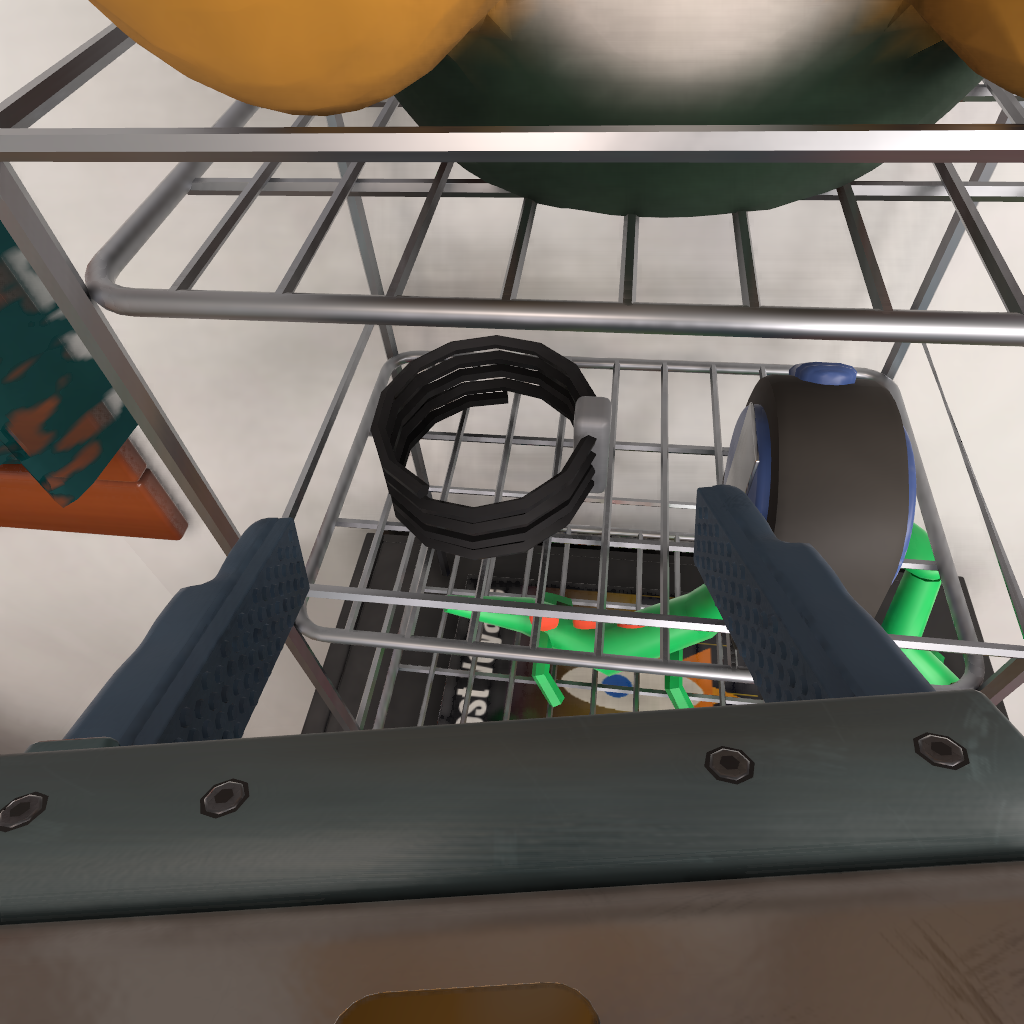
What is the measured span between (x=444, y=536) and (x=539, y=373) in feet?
0.263

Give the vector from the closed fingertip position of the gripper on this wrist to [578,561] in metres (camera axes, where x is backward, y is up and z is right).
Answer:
(-0.287, -0.026, 0.047)

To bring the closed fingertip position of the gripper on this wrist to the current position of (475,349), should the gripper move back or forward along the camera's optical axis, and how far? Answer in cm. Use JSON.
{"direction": "forward", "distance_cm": 9.3}

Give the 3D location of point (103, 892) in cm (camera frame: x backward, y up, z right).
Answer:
(-6.1, -3.3, -3.6)

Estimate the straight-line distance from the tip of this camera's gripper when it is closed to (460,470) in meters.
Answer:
0.271

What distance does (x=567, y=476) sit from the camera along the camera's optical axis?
0.215 metres

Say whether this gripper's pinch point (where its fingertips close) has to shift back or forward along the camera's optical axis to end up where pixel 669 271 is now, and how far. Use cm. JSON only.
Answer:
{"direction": "forward", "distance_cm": 14.2}

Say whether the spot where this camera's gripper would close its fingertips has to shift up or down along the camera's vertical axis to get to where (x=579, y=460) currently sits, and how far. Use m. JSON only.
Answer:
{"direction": "up", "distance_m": 0.023}

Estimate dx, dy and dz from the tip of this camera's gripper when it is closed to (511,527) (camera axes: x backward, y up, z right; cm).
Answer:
(-5.3, 0.2, 0.3)

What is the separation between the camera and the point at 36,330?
0.305 metres

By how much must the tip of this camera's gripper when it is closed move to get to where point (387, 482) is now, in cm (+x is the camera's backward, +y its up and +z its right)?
(-6.8, 1.6, -3.8)

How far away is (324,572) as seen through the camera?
0.552 m

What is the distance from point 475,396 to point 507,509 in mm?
82

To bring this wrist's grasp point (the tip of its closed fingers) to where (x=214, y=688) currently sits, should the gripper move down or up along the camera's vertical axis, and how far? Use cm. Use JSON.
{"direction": "down", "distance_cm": 2.3}

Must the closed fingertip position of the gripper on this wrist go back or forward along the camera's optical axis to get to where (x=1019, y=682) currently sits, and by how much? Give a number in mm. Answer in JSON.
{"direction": "forward", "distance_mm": 19}

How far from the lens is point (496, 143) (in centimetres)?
9.3

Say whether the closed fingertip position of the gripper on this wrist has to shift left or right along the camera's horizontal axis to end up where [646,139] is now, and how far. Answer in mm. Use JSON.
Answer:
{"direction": "right", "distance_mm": 21}

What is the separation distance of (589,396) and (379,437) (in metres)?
0.070

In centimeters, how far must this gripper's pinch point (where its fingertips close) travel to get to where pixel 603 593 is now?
7.1

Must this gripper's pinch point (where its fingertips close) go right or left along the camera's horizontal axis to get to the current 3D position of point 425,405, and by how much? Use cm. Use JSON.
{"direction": "left", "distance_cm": 3.0}
